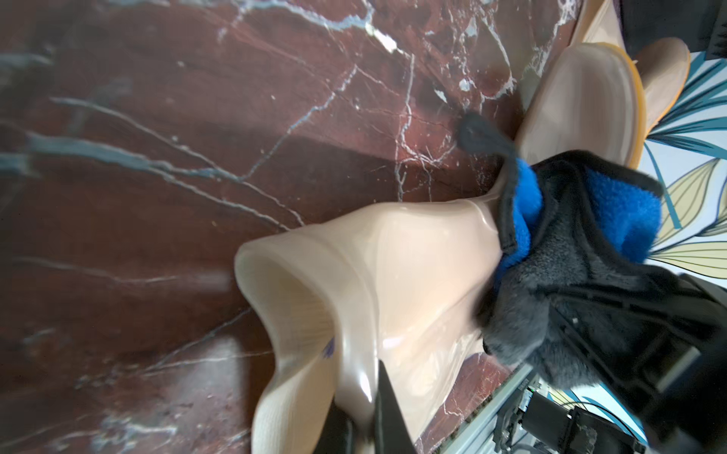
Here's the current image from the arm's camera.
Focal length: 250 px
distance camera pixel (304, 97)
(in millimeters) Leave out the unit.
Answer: 101
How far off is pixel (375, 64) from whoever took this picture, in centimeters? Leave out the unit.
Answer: 12.0
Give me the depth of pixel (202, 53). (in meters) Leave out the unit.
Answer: 0.078
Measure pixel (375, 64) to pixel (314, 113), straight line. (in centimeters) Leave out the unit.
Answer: 4.1
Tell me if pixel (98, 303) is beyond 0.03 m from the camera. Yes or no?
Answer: yes
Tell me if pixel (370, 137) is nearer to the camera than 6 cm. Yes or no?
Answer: no
